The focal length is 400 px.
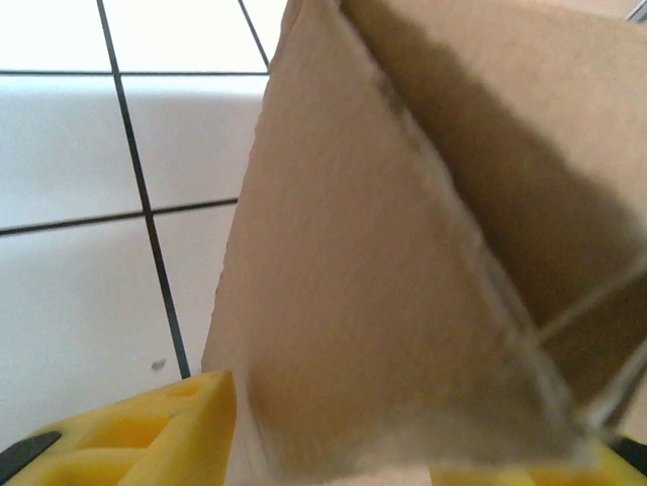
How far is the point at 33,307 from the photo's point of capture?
0.545 feet

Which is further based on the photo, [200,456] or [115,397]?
[115,397]

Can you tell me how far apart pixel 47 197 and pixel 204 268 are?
0.082 m

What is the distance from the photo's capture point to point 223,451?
8.6 centimetres

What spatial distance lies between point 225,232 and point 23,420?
0.114 metres

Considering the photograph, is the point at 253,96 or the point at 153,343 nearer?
the point at 153,343

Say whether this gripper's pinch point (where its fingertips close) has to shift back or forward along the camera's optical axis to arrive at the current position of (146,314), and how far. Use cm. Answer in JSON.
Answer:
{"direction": "forward", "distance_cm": 8.5}

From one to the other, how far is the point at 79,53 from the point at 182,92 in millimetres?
63

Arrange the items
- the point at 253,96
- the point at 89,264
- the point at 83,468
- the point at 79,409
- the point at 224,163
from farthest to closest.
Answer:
the point at 253,96
the point at 224,163
the point at 89,264
the point at 79,409
the point at 83,468

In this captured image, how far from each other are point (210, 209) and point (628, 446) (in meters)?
0.194

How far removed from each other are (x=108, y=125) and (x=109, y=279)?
0.307ft

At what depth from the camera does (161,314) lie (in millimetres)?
181

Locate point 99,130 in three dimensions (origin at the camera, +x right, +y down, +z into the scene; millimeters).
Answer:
(-121, -63, 216)

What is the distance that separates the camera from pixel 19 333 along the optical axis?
160mm

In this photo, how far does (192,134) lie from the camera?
0.235m

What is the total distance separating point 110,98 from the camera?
228 millimetres

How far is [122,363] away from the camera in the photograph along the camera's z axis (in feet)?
0.547

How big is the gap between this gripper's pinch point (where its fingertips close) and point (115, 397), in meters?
0.111

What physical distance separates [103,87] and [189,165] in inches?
2.79

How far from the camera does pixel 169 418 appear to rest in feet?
0.228

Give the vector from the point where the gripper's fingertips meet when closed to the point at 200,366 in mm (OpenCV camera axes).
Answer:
(-55, 19, 82)

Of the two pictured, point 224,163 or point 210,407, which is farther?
point 224,163

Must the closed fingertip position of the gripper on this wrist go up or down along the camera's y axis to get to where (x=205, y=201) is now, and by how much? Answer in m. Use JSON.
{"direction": "up", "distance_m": 0.058}

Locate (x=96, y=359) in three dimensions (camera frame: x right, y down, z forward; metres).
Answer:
(-0.093, 0.047, 0.164)

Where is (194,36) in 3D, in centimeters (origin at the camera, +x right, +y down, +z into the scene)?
(-8.8, -14.4, 27.5)

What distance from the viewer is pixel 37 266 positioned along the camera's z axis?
0.174m

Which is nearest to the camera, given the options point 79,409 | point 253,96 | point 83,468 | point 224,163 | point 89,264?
point 83,468
